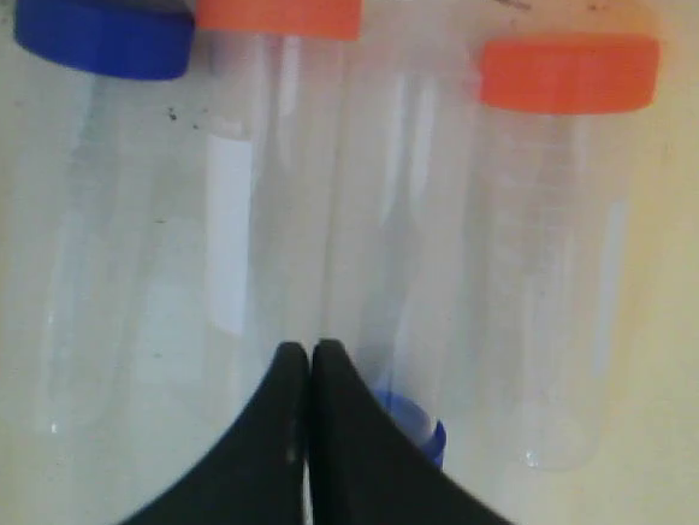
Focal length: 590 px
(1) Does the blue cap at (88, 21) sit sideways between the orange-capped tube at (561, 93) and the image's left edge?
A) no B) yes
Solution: B
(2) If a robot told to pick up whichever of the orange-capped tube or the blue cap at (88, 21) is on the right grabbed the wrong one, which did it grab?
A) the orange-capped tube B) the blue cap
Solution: B
